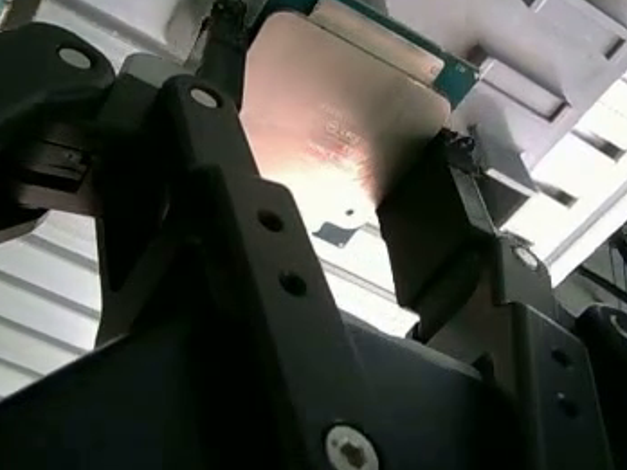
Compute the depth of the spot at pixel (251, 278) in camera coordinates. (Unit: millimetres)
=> Approximately 77 millimetres.
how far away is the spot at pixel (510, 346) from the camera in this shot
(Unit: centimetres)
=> About 9.6 centimetres.
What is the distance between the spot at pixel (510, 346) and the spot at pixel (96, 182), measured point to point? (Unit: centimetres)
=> About 6.2 centimetres, straight-line.
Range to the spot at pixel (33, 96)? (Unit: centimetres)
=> 9.1 centimetres or so.
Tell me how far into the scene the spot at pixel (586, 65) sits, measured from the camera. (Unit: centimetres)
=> 37.7 centimetres.
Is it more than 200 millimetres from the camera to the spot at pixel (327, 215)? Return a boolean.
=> false
